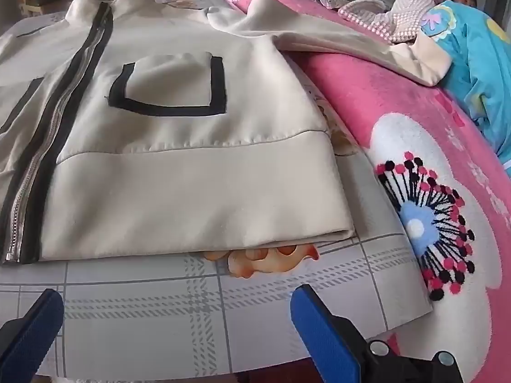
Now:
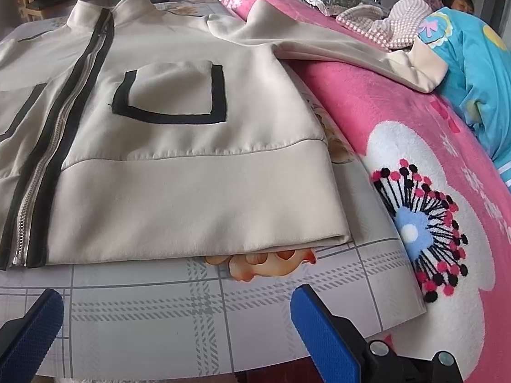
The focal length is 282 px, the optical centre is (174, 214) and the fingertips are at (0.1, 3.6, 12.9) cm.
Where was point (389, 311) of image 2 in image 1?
[394, 309]
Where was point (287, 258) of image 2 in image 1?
[288, 254]
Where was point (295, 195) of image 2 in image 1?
[297, 188]
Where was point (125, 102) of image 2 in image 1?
[122, 95]
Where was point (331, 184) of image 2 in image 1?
[334, 177]
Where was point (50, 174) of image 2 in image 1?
[44, 168]
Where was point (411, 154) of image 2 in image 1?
[416, 147]
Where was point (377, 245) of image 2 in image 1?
[382, 240]
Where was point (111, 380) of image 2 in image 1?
[106, 380]
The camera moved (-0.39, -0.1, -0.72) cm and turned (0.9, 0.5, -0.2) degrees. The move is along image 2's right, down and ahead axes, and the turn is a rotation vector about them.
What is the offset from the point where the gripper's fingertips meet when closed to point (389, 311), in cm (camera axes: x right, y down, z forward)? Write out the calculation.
In image 1: (394, 309)
Lens distortion: too large to triangulate
Depth by eye ≈ 14.0 cm
Right of the camera ≈ 14.5 cm
Down from the camera ≈ 6.5 cm
From the fingertips = (right, down, depth) − fingertips = (14.5, 6.5, 14.0) − (0.1, 3.6, 12.9) = (14.4, 2.9, 1.1) cm
If I closed now, would that point be between the fingertips? no
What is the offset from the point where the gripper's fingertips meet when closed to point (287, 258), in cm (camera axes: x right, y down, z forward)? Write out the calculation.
In image 1: (288, 254)
Lens distortion: small
Corrected for the turn = (288, 254) rotated by (-0.9, -0.5, 0.2) degrees = (285, 259)
Disparity in x = 285 − 287 = -2 px, too small to triangulate
Depth by eye ≈ 17.9 cm
Right of the camera ≈ 7.7 cm
Down from the camera ≈ 3.0 cm
From the fingertips = (right, down, depth) − fingertips = (7.7, 3.0, 17.9) − (0.1, 3.6, 12.9) = (7.6, -0.6, 5.0) cm
If I closed now, would that point be between the fingertips? no
